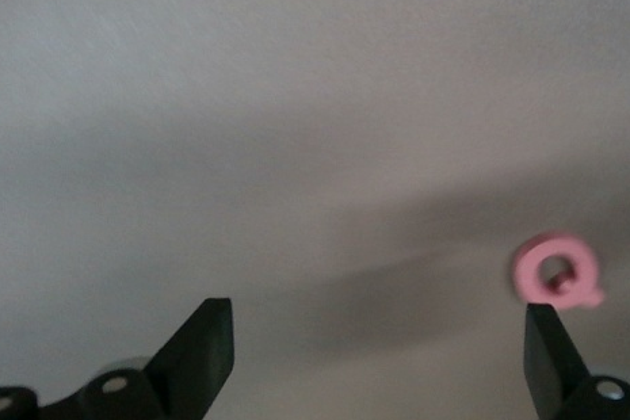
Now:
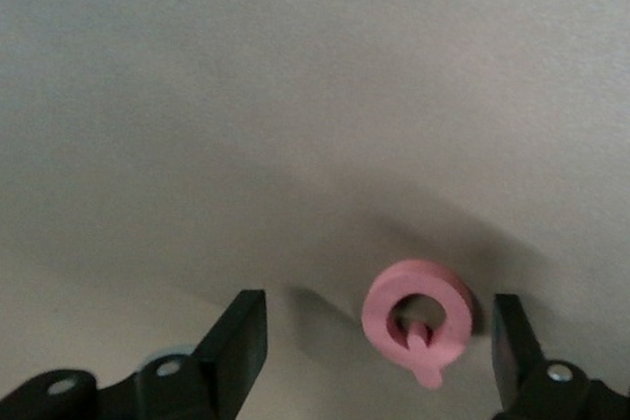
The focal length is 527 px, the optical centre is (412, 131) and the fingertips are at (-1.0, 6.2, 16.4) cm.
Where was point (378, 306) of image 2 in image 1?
[524, 272]
